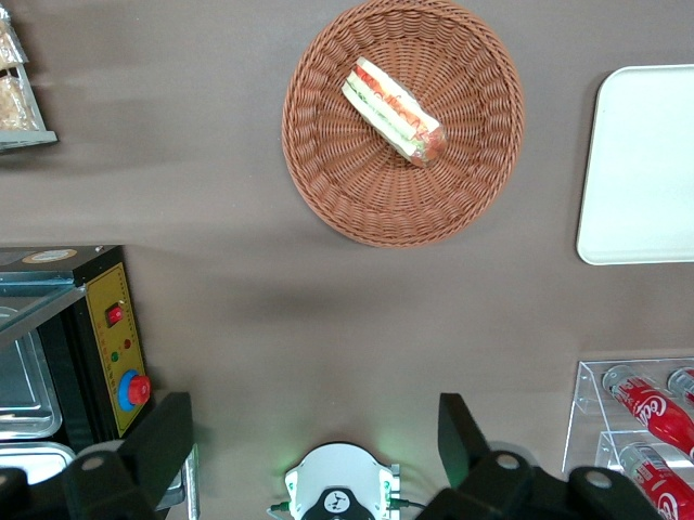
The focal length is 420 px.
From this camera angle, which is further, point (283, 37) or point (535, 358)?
point (535, 358)

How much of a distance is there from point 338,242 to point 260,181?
139 millimetres

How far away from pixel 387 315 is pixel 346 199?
195 mm

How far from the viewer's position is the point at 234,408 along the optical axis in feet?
2.309

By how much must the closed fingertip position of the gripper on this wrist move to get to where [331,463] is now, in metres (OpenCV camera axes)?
(-0.018, 0.266, 0.512)

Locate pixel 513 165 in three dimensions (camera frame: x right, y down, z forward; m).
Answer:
(0.204, -0.126, 0.524)

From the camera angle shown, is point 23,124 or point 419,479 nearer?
point 23,124

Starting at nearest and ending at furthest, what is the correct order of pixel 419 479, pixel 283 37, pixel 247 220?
pixel 283 37
pixel 247 220
pixel 419 479

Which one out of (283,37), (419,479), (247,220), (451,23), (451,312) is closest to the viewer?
(451,23)

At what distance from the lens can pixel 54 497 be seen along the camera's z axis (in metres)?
0.098

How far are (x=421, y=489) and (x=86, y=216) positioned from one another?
716 mm

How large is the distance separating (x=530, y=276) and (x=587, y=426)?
305 mm

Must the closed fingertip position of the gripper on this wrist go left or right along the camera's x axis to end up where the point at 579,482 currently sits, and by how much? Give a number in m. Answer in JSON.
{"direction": "right", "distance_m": 0.064}

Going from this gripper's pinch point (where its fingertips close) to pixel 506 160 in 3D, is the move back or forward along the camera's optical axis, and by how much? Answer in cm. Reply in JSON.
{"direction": "forward", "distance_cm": 36.3}

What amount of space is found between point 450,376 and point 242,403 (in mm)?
348

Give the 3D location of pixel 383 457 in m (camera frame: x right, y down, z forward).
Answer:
(0.059, 0.338, 0.737)

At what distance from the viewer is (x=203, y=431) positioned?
71.9 centimetres

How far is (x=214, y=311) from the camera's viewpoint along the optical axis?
64.7 centimetres

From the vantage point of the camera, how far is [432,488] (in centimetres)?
76.0

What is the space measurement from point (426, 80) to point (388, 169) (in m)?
0.120

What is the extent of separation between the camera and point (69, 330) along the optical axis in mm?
520

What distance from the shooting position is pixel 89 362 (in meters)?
0.542

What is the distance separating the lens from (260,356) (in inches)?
26.48

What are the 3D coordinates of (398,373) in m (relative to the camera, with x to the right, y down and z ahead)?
(0.079, 0.175, 0.683)

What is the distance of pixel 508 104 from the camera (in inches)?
20.08

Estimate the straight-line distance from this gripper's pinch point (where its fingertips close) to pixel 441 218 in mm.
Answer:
439
